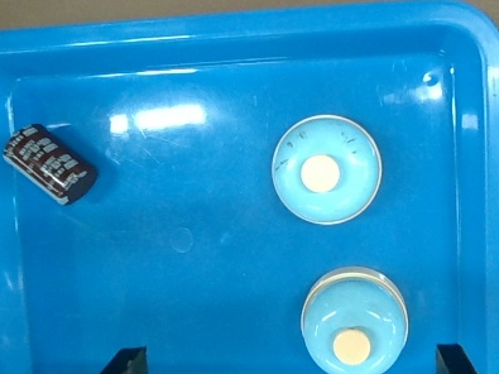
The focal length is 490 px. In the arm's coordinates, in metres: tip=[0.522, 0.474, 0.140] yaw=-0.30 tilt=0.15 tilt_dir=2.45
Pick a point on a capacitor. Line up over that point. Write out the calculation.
Capacitor: pixel (36, 152)
Where the gripper would land: (335, 260)
Offset right in the image ≈ -0.175 m
Offset up in the image ≈ 0.069 m
Image right, in the arm's axes = (cos(yaw), sin(yaw)) = (cos(-0.30), sin(-0.30)) = (0.955, -0.296)
Image up, in the arm's axes = (-sin(yaw), cos(yaw)) = (0.296, 0.955)
Move = offset right × image right + offset up × image up = -0.175 × (0.955, -0.296) + 0.069 × (0.296, 0.955) = (-0.147, 0.118) m
Goal = tip + move = (0.522, 0.474) + (-0.147, 0.118) = (0.375, 0.592) m
Distance to move = √((-0.147)² + 0.118²) = 0.189 m
Lined up before the move (within 0.02 m)? 0.189 ≥ 0.02, so no
